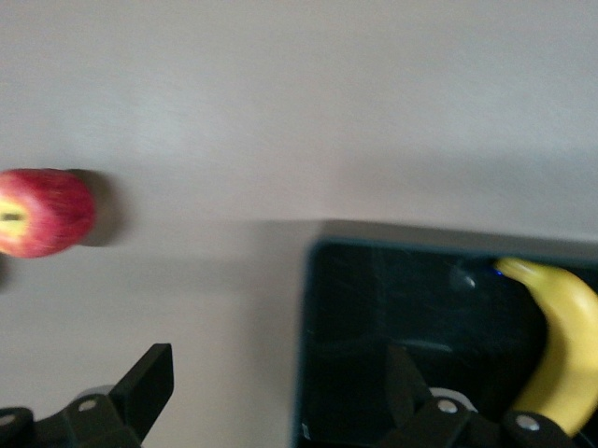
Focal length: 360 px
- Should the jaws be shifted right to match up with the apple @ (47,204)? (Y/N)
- N
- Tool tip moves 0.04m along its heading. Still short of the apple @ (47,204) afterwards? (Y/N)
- Y
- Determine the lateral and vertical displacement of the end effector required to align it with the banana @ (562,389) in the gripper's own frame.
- right by 0.213m, then down by 0.074m
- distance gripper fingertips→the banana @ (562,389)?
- approximately 0.250m
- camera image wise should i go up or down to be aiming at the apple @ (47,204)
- up
